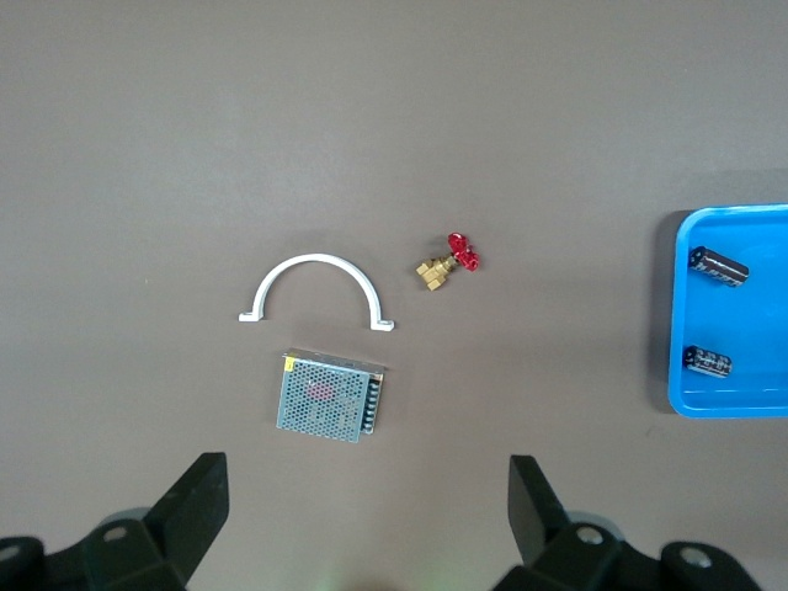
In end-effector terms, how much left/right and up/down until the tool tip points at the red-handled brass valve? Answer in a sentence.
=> In its own frame, the gripper should go toward the red-handled brass valve by 5.4 cm right and 6.2 cm up.
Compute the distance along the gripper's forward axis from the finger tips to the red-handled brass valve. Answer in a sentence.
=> Along where the gripper points, the separation between its tips and the red-handled brass valve is 43.4 cm.
